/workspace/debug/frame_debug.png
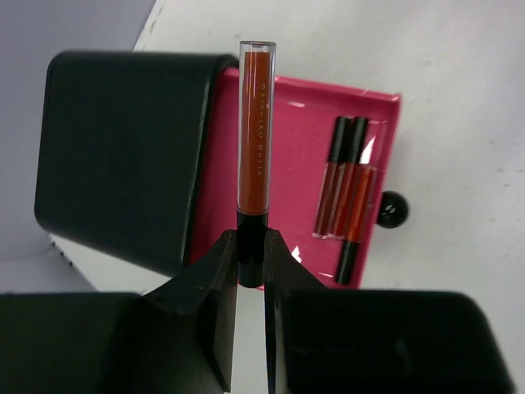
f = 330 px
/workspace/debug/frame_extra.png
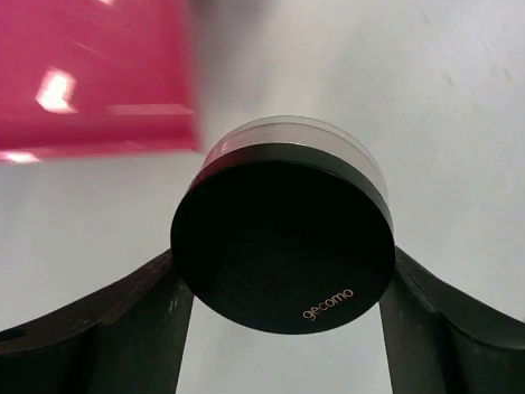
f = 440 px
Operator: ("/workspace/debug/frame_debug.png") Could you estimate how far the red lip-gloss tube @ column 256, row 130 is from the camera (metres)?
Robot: 0.119
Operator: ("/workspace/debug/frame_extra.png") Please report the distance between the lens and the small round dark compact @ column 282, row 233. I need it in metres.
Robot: 0.114
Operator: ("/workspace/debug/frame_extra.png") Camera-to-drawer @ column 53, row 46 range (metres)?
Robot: 0.289
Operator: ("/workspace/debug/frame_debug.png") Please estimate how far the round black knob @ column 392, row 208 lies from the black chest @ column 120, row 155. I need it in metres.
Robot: 0.225
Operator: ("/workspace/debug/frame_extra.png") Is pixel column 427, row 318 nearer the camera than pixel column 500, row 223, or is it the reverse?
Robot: pixel column 427, row 318
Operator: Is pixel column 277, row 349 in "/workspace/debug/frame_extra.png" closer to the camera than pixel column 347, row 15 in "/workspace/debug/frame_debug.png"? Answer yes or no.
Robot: Yes
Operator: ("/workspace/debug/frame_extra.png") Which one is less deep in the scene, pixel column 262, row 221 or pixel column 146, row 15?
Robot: pixel column 262, row 221
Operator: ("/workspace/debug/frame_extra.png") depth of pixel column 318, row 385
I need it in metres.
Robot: 0.325
